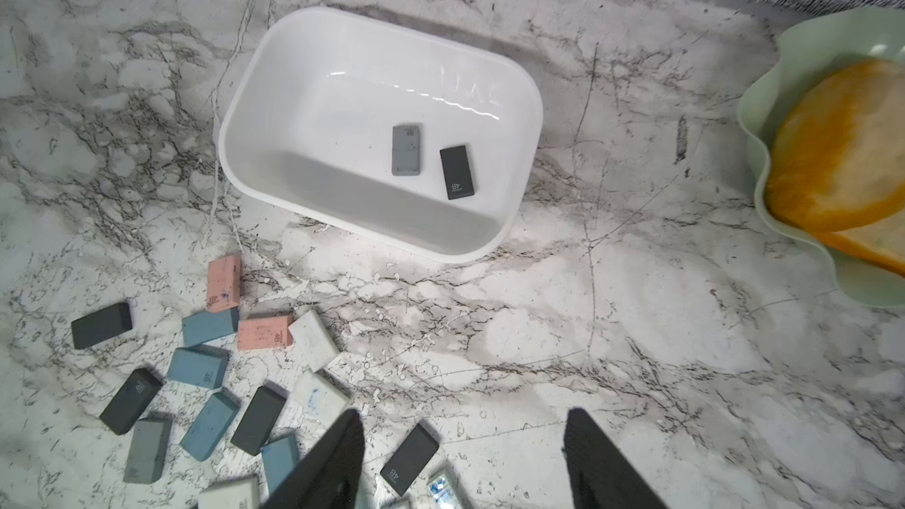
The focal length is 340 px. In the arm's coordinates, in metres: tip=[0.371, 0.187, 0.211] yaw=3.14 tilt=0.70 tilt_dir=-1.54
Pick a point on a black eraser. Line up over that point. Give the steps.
Black eraser: pixel (457, 172)
Where the gripper would land: (473, 362)
Offset right in the image ≈ -0.016 m
Offset up in the image ≈ 0.160 m
Image right, in the arm's axes = (cos(yaw), sin(yaw)) = (cos(3.14), sin(3.14)) = (-1.000, 0.002)
Image up, in the arm's axes = (-sin(yaw), cos(yaw)) = (-0.002, -1.000)
Move = offset right × image right + offset up × image up = -0.016 × (-1.000, 0.002) + 0.160 × (-0.002, -1.000) = (0.016, -0.160) m
Target = tip + move = (0.371, 0.187) + (0.016, -0.160) = (0.387, 0.027) m
Distance to move = √(0.016² + (-0.160)²) = 0.161 m
Lined up before the move (within 0.02 m)? 0.161 ≥ 0.02, so no
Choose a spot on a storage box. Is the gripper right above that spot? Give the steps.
Storage box: pixel (321, 122)
Where the gripper would land: (473, 362)
Offset right in the image ≈ -0.156 m
Offset up in the image ≈ 0.217 m
Image right, in the arm's axes = (cos(yaw), sin(yaw)) = (cos(3.14), sin(3.14)) = (-1.000, 0.002)
Image up, in the arm's axes = (-sin(yaw), cos(yaw)) = (-0.002, -1.000)
Move = offset right × image right + offset up × image up = -0.156 × (-1.000, 0.002) + 0.217 × (-0.002, -1.000) = (0.156, -0.217) m
Target = tip + move = (0.371, 0.187) + (0.156, -0.217) = (0.527, -0.030) m
Distance to move = √(0.156² + (-0.217)²) = 0.267 m
Lined up (within 0.02 m)? 0.267 ≥ 0.02, so no
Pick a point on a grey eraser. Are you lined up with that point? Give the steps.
Grey eraser: pixel (406, 149)
Where the gripper would land: (473, 362)
Offset right in the image ≈ -0.065 m
Offset up in the image ≈ 0.181 m
Image right, in the arm's axes = (cos(yaw), sin(yaw)) = (cos(3.14), sin(3.14)) = (-1.000, 0.002)
Image up, in the arm's axes = (-sin(yaw), cos(yaw)) = (-0.002, -1.000)
Move = offset right × image right + offset up × image up = -0.065 × (-1.000, 0.002) + 0.181 × (-0.002, -1.000) = (0.065, -0.181) m
Target = tip + move = (0.371, 0.187) + (0.065, -0.181) = (0.436, 0.006) m
Distance to move = √(0.065² + (-0.181)²) = 0.192 m
Lined up (within 0.02 m)? 0.192 ≥ 0.02, so no
